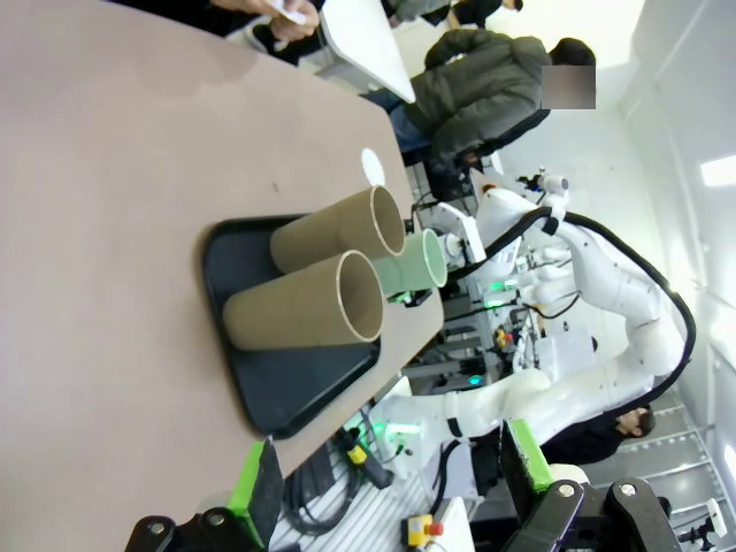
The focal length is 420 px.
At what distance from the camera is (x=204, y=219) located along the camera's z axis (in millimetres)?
421

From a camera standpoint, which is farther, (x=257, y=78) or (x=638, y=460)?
(x=638, y=460)

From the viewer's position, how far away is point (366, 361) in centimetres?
62.2

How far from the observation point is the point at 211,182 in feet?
1.448

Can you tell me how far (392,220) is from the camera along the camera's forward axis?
1.453 feet

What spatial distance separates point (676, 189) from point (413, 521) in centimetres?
415.3

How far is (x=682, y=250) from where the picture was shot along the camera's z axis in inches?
130.75

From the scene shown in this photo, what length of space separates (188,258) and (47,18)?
0.302m

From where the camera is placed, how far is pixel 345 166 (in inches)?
28.46

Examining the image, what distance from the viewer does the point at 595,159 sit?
4.114 meters

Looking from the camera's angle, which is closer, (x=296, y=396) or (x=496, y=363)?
(x=296, y=396)

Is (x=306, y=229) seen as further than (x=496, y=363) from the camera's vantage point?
No

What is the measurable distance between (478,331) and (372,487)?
1803mm

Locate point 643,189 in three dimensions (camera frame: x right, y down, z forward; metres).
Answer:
(3.229, -1.093, 3.921)

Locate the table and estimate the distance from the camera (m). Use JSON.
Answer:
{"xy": [115, 231], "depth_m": 0.330}

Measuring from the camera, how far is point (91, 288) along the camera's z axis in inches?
11.77

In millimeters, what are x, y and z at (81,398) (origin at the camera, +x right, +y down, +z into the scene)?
(-217, 88, 266)

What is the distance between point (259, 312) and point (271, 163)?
0.834 ft
